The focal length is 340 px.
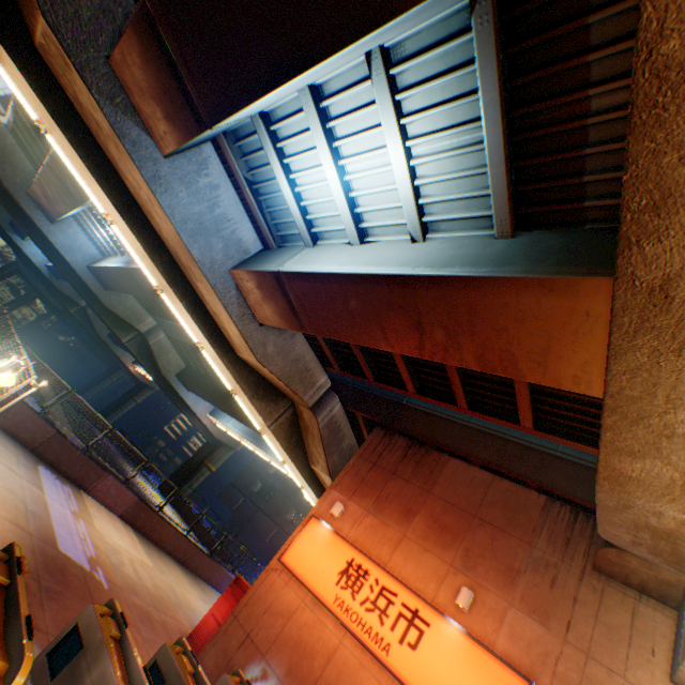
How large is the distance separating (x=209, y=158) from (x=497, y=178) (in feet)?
26.2

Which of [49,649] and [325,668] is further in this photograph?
[325,668]

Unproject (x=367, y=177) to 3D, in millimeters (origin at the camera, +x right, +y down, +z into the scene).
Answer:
(543, -3572, 7398)

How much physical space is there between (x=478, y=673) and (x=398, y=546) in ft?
10.4

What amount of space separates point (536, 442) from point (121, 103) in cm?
1477

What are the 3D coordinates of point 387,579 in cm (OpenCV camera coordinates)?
(122, 634, 916)

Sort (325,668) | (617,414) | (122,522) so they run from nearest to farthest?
(617,414), (325,668), (122,522)

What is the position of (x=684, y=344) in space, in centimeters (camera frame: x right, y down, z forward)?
(337, 2, 337)

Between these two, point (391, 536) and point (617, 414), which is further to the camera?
point (391, 536)

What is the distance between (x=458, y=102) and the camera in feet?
17.5

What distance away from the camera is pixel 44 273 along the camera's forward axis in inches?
1718

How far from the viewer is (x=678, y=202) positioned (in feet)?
9.11

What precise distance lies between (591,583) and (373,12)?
11483 millimetres

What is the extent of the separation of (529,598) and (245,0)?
12.7m

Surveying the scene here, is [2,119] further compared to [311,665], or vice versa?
[2,119]

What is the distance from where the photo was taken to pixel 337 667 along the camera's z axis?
27.0 feet

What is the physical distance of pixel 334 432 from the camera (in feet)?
50.4

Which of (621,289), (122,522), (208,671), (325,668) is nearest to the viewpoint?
(621,289)

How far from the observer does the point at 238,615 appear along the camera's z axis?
9906mm

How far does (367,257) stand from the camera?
7527 mm

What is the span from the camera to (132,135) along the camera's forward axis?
834cm

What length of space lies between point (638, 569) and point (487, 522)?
3216 millimetres

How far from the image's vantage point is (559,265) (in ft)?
15.7
